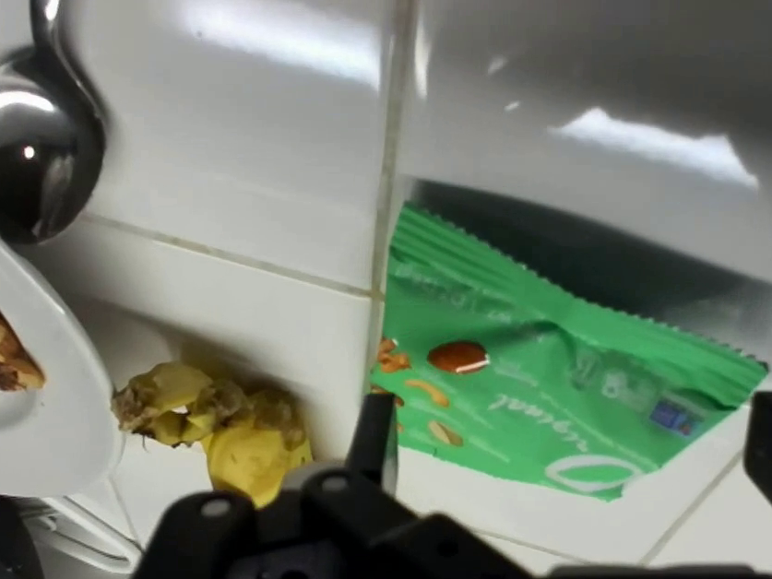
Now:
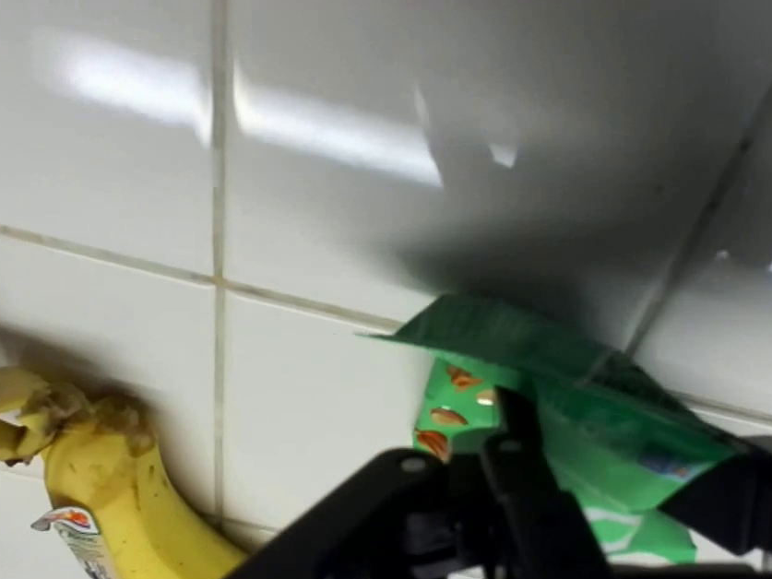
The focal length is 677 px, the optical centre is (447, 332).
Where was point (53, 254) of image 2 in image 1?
[218, 264]
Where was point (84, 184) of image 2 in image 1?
[252, 204]
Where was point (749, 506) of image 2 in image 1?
on the gripper
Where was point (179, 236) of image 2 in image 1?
[340, 254]
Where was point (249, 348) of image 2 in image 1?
hidden
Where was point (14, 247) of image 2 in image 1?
[182, 257]
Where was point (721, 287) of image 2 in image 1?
out of view
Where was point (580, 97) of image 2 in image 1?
out of view
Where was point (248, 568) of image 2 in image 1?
on the gripper
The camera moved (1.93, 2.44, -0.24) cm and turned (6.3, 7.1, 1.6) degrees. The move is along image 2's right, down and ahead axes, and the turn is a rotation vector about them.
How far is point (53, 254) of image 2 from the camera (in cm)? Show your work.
Match in image 1: (218, 264)
Lens distortion: small
Without the rotation = (218, 264) rotated by (-6.3, -7.1, -1.6) degrees = (120, 345)
Shift in y = 345 − 254 = 91 px
Pixels from centre = 345 − 332 = 13 px
Depth = (focal length × move down − pixels from centre × move ahead) ÷ shift = (677 × 2.44 − 13 × (-0.24)) ÷ 91 = (1651.88 − (-3.12)) ÷ 91 = 1655 ÷ 91 = 18.2 cm
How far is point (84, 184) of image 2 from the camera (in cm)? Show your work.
Match in image 1: (252, 204)
Lens distortion: small
Without the rotation = (252, 204) rotated by (-6.3, -7.1, -1.6) degrees = (158, 283)
Shift in y = 283 − 184 = 99 px
Pixels from centre = 283 − 332 = -49 px
Depth = (focal length × move down − pixels from centre × move ahead) ÷ shift = (677 × 2.44 − (-49) × (-0.24)) ÷ 99 = (1651.88 − 11.76) ÷ 99 = 1640.12 ÷ 99 = 16.6 cm
